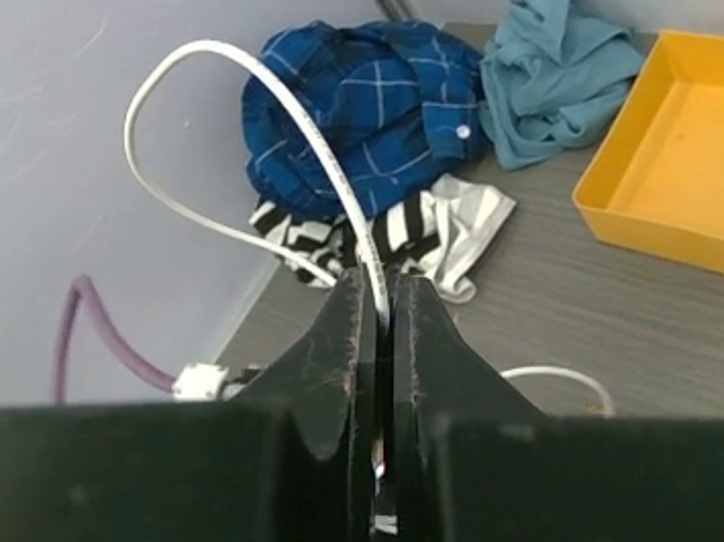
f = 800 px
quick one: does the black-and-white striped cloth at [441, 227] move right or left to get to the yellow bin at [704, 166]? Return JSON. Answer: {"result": "right"}
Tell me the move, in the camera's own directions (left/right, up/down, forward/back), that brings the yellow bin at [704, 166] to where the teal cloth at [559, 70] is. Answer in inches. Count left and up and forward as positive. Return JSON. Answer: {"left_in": 4.6, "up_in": 3.7, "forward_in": 2.3}
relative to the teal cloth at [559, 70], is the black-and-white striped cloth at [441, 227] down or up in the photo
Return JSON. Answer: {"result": "down"}
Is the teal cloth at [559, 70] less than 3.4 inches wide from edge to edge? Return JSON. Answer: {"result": false}
